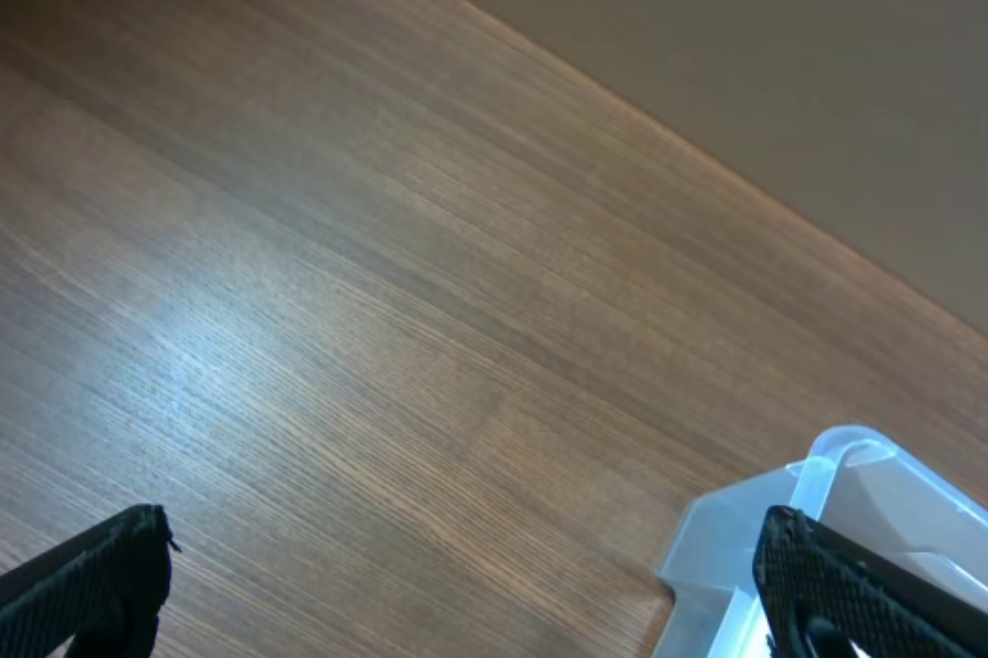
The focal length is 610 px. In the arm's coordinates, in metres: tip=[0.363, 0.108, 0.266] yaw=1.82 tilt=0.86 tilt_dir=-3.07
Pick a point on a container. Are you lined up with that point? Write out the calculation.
Container: pixel (862, 487)
Where the gripper would land if lowered vertically: (366, 557)
Error right in the image ≈ 0.241 m
Error up in the image ≈ 0.034 m
Image right, in the arm's axes = (cos(yaw), sin(yaw)) = (cos(1.82), sin(1.82)) = (-0.247, 0.969)
Image up, in the arm's axes = (-sin(yaw), cos(yaw)) = (-0.969, -0.247)
Move = error right * image right + error up * image up = 0.241 * (-0.247, 0.969) + 0.034 * (-0.969, -0.247) = (-0.092, 0.225) m
Goal = tip + move = (0.363, 0.108) + (-0.092, 0.225) = (0.271, 0.333) m
Distance to move = sqrt((-0.092)^2 + 0.225^2) = 0.243 m
Lined up (within 0.02 m)? 0.243 >= 0.02, so no
